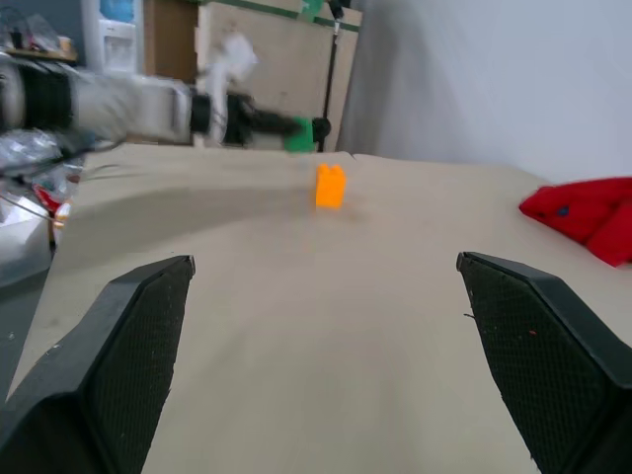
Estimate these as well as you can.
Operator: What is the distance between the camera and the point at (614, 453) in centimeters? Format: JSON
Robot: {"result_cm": 5.7}
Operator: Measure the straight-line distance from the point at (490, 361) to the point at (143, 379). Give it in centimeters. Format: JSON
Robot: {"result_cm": 7.4}
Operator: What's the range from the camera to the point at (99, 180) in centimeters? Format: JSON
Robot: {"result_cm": 44.6}
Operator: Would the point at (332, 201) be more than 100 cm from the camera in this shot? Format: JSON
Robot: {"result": false}
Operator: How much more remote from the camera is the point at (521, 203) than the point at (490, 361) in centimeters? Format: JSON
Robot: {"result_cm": 51.4}
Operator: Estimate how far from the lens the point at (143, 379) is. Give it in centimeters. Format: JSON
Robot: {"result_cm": 7.1}
